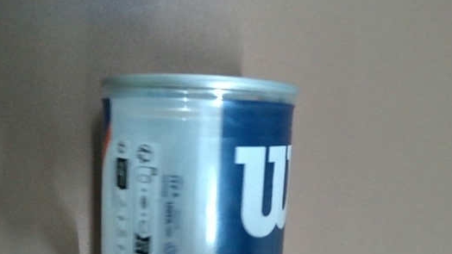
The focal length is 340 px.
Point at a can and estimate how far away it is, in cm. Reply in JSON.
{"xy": [193, 217], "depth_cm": 11.5}
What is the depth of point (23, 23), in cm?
14.6
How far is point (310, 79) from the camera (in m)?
0.188
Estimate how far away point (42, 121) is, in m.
0.152
